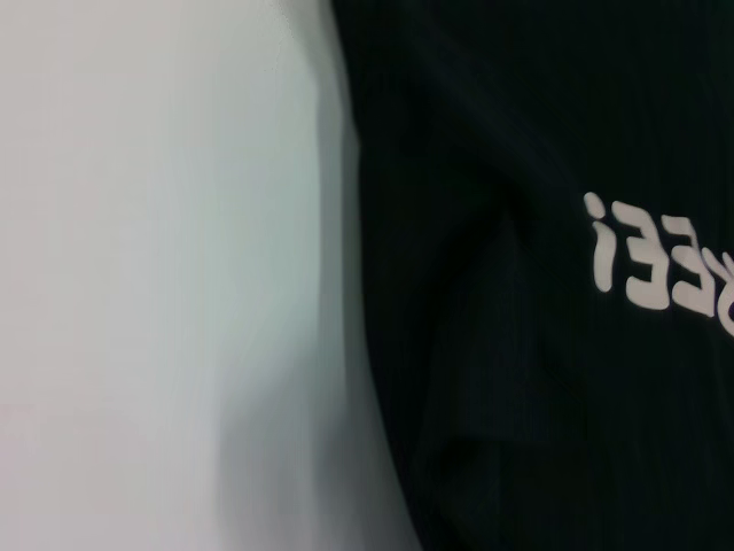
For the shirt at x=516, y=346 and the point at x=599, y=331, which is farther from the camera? the point at x=599, y=331
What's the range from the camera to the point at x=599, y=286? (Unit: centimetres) approx. 30.3cm
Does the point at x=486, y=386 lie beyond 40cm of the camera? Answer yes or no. no
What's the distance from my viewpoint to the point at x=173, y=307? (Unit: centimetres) approx. 18.7cm
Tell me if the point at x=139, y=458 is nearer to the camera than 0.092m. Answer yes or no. no
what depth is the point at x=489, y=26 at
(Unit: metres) approx. 0.314m
